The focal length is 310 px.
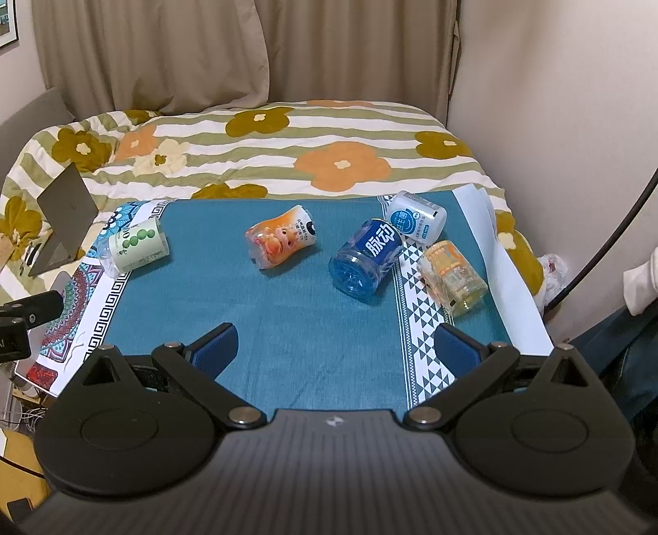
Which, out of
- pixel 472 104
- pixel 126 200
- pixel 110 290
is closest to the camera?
pixel 110 290

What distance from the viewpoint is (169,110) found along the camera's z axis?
137.6 centimetres

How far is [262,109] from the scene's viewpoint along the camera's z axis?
119.6cm

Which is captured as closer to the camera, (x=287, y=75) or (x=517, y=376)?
(x=517, y=376)

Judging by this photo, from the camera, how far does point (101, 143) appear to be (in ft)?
3.43

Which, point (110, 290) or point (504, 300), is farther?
point (110, 290)

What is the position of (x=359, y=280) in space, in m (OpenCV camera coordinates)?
(0.031, 0.030, 0.357)

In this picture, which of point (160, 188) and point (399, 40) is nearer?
point (160, 188)

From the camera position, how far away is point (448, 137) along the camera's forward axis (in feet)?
3.49

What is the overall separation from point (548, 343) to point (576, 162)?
67.4cm

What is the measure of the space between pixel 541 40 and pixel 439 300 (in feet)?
3.07

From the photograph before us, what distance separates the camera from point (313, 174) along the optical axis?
2.929 feet

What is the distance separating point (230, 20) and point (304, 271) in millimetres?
1275

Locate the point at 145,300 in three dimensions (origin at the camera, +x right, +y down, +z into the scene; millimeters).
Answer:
(-263, 64, 369)

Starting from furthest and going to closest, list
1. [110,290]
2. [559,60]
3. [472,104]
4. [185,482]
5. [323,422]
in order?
[472,104] > [559,60] > [110,290] > [323,422] > [185,482]

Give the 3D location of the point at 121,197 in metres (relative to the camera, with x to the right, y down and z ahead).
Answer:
(-0.721, -0.196, 0.854)

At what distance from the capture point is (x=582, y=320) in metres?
0.64

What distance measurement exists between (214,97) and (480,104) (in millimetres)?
1245

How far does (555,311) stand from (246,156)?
112.6 centimetres

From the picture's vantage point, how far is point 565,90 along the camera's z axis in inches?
23.42

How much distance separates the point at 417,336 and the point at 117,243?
16.67 inches

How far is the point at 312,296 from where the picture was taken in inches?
15.11

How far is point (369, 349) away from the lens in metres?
0.34
